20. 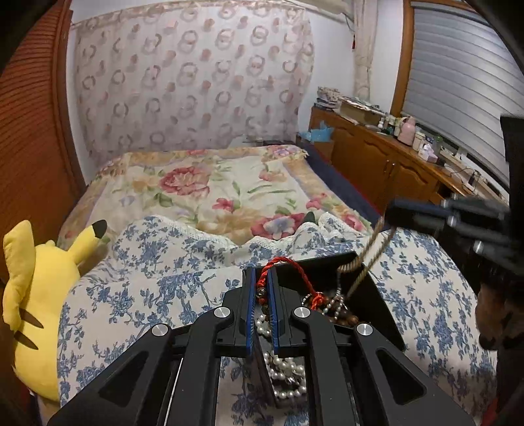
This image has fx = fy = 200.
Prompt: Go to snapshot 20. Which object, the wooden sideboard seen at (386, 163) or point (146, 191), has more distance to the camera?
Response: The wooden sideboard seen at (386, 163) is further.

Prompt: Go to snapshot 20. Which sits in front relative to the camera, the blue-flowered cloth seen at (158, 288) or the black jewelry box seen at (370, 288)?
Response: That would be the black jewelry box.

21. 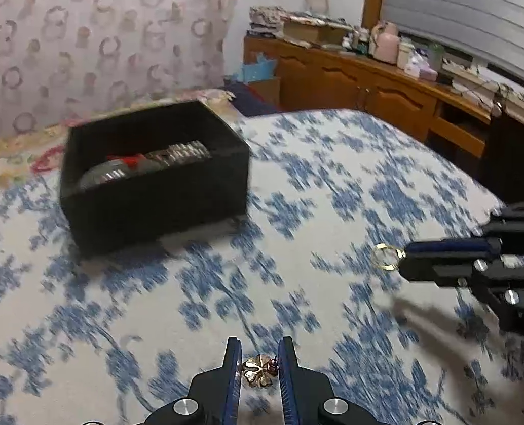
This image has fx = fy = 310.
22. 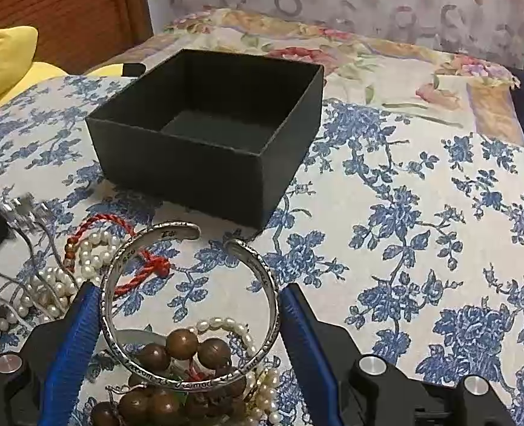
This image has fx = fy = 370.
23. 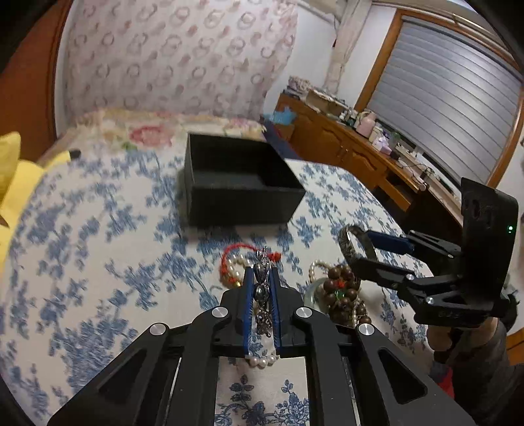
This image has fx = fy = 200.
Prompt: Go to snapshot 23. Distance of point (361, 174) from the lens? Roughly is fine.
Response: About 1.33 metres from the camera.

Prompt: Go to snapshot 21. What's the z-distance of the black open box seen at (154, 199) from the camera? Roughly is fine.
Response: Close to 0.19 metres.

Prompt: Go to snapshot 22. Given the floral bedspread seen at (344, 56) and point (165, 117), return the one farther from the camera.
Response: Farther: the floral bedspread seen at (344, 56)

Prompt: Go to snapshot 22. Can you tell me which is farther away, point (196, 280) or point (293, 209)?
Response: Point (293, 209), by depth.

